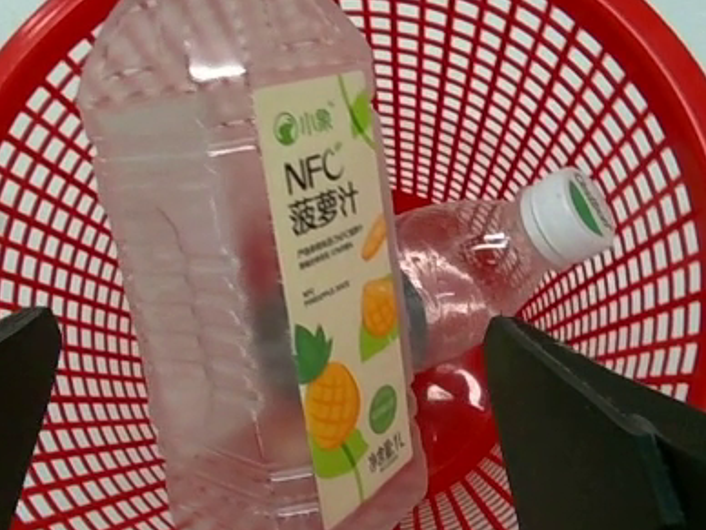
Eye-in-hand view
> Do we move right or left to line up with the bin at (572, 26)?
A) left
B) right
B
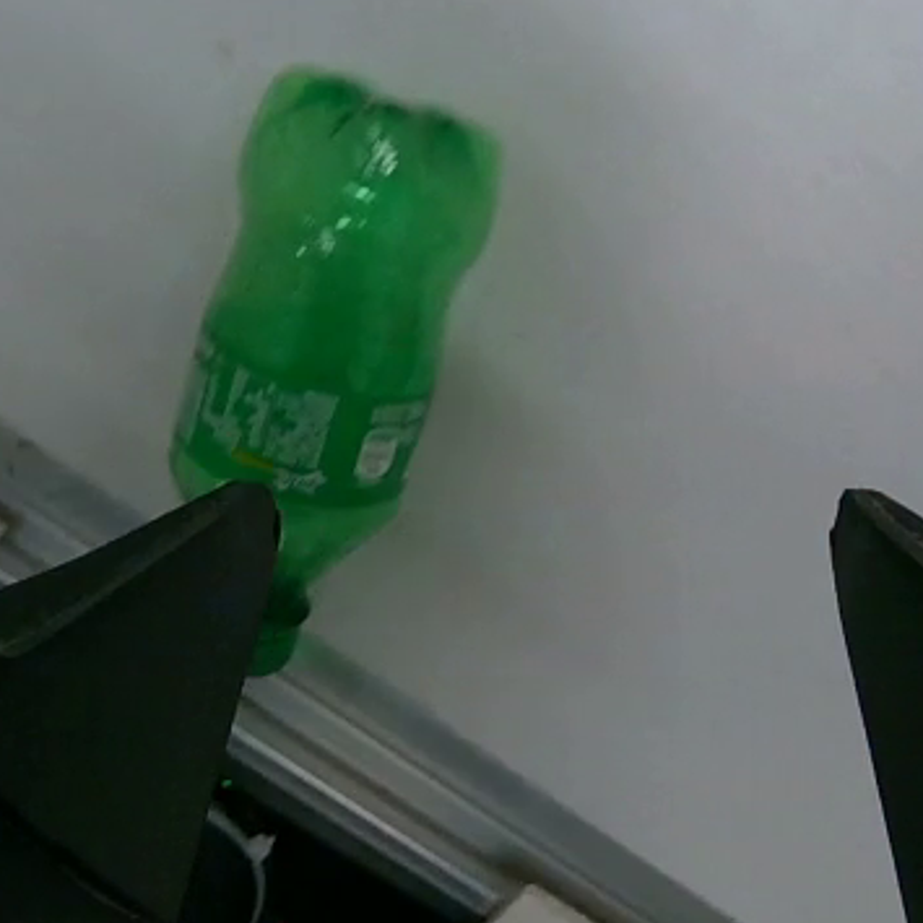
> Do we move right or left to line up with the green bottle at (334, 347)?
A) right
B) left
B
